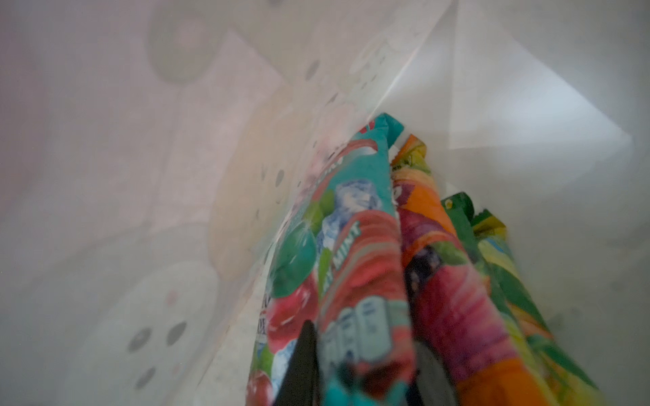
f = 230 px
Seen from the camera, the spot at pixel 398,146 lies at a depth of six inches.
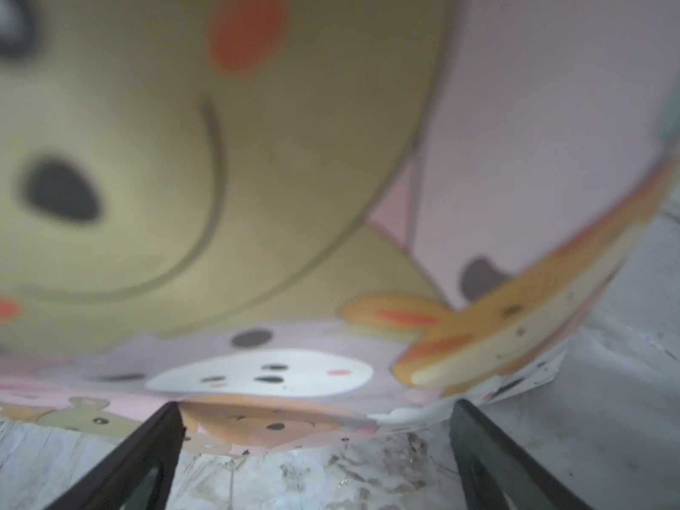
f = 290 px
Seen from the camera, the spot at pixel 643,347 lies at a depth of six inches.
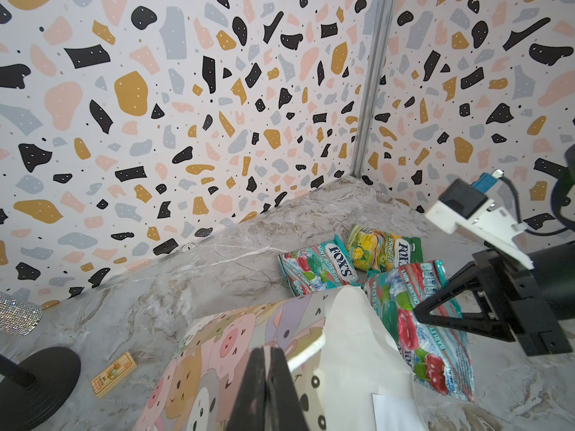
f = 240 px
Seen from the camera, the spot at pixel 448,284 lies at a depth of ten inches.
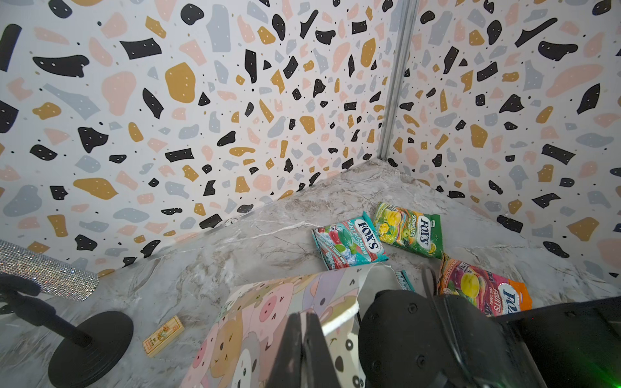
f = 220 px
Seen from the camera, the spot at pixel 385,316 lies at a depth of five inches.
